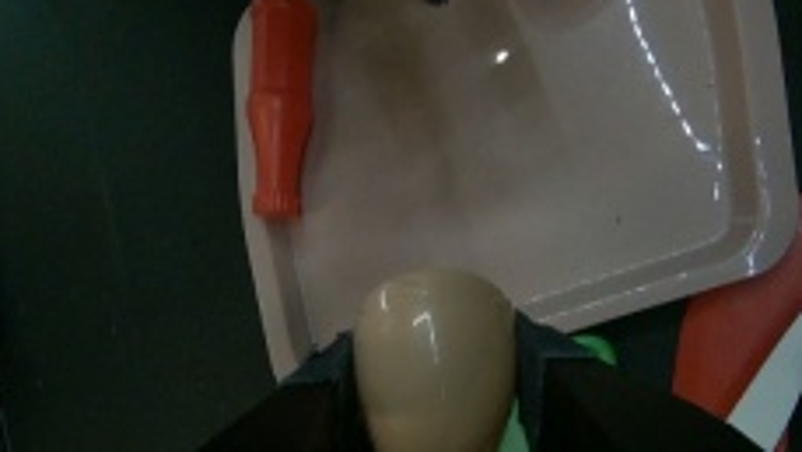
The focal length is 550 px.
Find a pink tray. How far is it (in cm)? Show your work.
Position in the image: (660, 155)
Endpoints: (240, 143), (780, 57)
Span in the image = √((780 - 240)² + (143 - 57)²) = 547 px
Actual span ≈ 21.8 cm
Depth = focal length × actual span / span in the image = 550 × 21.8 / 547 = 21.9 cm
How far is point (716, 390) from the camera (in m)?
0.199
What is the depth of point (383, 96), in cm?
24.4
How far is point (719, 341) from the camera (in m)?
0.200
